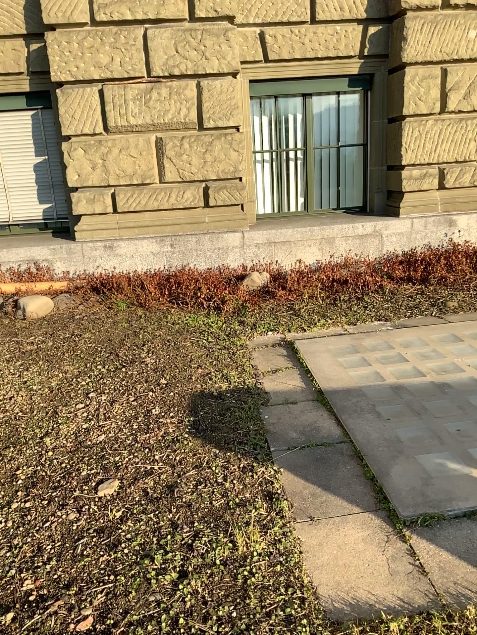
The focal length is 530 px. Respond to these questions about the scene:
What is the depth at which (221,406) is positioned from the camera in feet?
9.94

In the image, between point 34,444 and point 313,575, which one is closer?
point 313,575

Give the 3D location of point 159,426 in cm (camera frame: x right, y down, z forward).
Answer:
(-42, 62, 281)

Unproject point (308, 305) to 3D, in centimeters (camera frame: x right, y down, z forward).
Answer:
(65, -5, 484)

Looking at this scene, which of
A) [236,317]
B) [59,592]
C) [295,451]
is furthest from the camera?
[236,317]

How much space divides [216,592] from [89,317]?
3.40m

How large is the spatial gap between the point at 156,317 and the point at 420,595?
337cm

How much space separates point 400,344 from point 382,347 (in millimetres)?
130

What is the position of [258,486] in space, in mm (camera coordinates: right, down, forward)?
(90, 760, 2277)

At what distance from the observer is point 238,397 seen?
3.16 metres

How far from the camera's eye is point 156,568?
181 centimetres

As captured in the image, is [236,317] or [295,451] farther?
[236,317]

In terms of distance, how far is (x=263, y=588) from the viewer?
174 cm

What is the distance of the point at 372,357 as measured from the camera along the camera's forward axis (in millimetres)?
3527

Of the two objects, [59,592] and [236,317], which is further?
[236,317]

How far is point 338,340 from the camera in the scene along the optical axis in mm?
3943

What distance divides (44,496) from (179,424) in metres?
0.80

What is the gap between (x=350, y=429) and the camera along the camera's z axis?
2674mm

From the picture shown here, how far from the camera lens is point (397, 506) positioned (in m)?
2.08

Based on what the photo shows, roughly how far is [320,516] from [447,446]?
29.9 inches

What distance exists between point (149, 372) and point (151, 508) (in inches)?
57.8

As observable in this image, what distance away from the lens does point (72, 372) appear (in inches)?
141

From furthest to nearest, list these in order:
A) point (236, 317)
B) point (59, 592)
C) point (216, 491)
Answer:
point (236, 317) > point (216, 491) > point (59, 592)
